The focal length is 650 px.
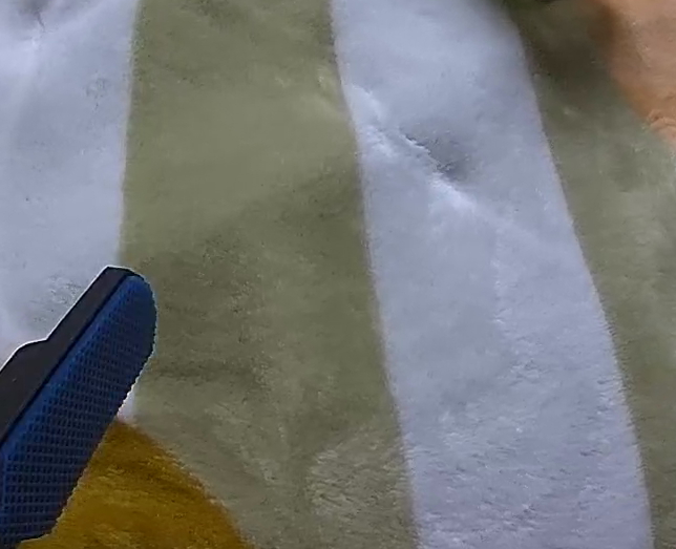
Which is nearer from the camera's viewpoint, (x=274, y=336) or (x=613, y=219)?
(x=274, y=336)

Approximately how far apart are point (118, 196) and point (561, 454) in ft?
0.490

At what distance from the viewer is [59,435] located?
8.9 cm

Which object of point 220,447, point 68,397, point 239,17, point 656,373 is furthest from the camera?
point 239,17

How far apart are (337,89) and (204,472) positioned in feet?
0.429

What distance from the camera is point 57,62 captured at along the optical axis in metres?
0.200

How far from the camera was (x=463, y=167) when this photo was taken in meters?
0.208

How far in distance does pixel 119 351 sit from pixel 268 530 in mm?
76

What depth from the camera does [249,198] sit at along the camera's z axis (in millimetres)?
193

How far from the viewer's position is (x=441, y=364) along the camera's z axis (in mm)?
184

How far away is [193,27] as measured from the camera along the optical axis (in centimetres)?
21.4

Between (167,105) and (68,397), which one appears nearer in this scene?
(68,397)

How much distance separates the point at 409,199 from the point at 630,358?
0.087 m

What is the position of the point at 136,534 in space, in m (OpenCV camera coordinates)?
(-0.054, 0.072, 0.157)

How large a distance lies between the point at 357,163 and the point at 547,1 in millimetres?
116

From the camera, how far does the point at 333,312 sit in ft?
0.605

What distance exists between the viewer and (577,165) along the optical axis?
0.214 m

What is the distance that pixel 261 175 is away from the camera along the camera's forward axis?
0.644 ft

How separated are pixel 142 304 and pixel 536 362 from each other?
0.119m

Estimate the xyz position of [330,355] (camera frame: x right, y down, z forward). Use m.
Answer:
(-0.003, 0.023, 0.180)

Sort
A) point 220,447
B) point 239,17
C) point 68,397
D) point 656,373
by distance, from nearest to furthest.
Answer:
point 68,397, point 220,447, point 656,373, point 239,17

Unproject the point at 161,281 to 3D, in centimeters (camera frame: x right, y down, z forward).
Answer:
(-5.0, 0.4, 17.9)

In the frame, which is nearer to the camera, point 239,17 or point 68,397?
point 68,397
